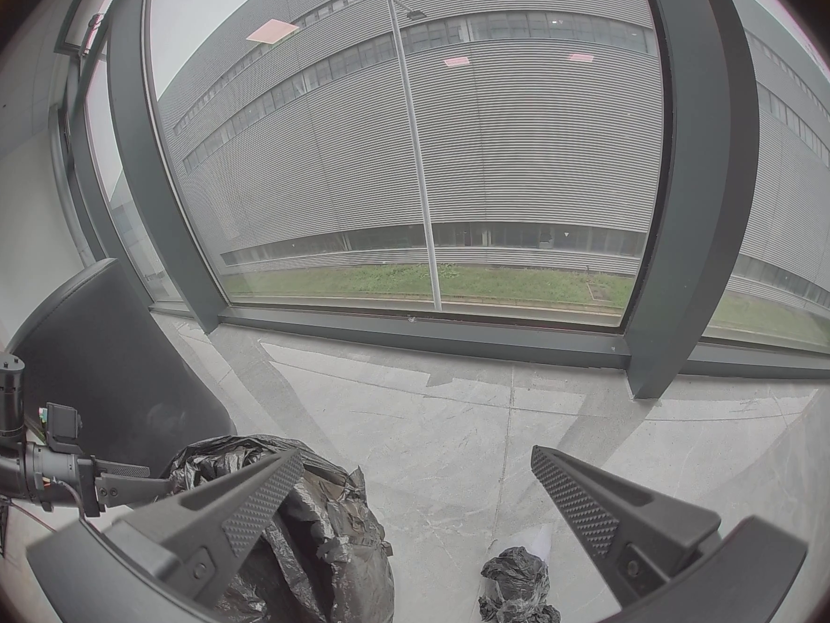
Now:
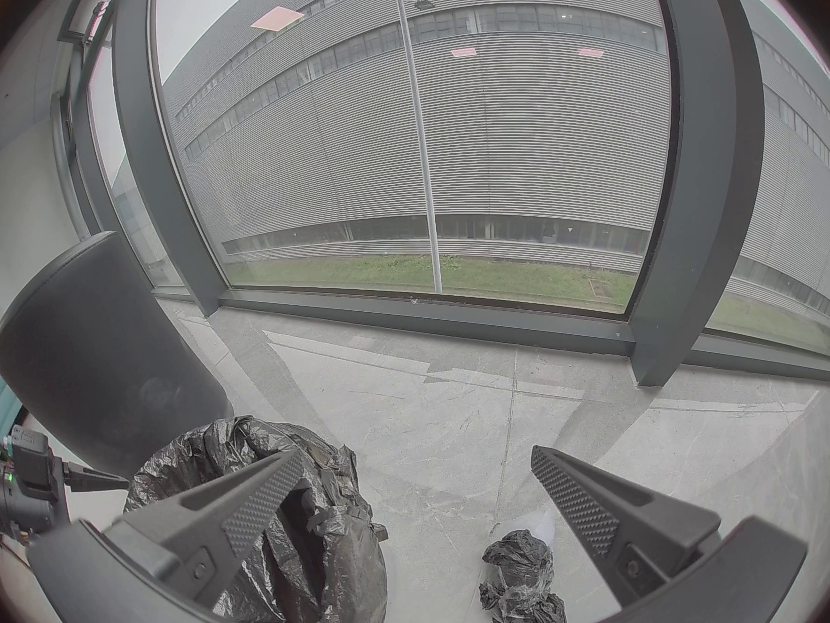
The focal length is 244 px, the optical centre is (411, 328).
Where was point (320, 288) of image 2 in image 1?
[319, 306]
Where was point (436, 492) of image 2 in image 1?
[436, 510]
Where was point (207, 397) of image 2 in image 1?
[211, 418]
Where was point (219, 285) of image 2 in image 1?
[219, 302]
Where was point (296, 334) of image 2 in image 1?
[297, 353]
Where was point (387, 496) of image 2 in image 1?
[389, 514]
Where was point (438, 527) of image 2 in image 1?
[438, 544]
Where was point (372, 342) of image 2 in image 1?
[372, 361]
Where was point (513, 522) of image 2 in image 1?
[510, 538]
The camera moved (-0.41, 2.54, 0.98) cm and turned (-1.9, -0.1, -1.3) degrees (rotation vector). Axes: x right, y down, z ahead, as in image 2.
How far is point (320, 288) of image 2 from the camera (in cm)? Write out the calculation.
Match in image 1: (319, 306)
Lens distortion: small
Without the rotation = (319, 306) rotated by (1.9, 0.1, 1.3) degrees = (320, 296)
Parallax in y = 296 - 288 = 8 px, too small to triangulate
Depth by eye ≈ 72.8 cm
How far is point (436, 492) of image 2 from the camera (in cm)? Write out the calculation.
Match in image 1: (436, 510)
Lens distortion: too large to triangulate
Depth by eye ≈ 31.7 cm
